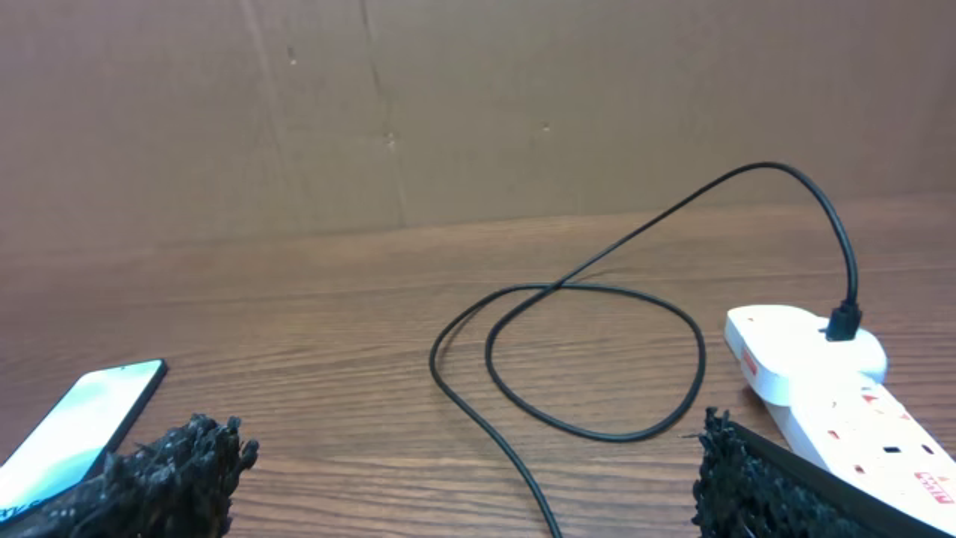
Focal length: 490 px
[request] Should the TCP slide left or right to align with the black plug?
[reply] right
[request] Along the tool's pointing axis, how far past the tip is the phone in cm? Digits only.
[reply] 20.6
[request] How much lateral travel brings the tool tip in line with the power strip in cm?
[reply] right by 20.7
